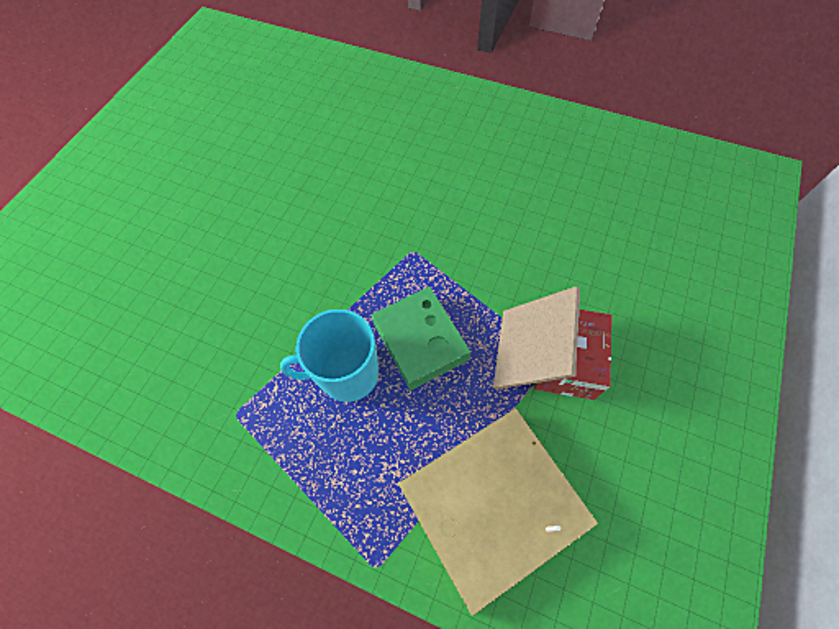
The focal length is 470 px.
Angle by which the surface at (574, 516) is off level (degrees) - 0 deg
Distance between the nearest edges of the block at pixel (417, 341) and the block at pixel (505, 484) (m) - 0.089 metres
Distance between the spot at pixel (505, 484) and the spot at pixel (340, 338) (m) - 0.272 metres
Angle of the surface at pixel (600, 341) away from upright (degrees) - 90 deg
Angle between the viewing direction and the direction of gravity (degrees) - 26 deg
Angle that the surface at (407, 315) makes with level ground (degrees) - 0 deg
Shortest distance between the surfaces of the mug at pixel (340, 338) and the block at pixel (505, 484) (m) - 0.117 metres
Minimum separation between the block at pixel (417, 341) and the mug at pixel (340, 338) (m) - 0.018 metres
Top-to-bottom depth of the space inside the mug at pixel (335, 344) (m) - 0.099 metres
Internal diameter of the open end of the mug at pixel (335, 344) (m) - 0.083 metres
